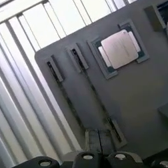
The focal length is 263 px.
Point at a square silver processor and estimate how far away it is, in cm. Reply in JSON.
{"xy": [120, 49], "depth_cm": 34.2}
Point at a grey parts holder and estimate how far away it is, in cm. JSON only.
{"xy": [145, 86], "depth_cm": 35.7}
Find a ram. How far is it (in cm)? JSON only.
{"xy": [97, 94], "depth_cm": 35.4}
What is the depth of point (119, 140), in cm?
33.8
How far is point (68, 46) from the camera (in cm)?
33.1
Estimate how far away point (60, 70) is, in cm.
35.5
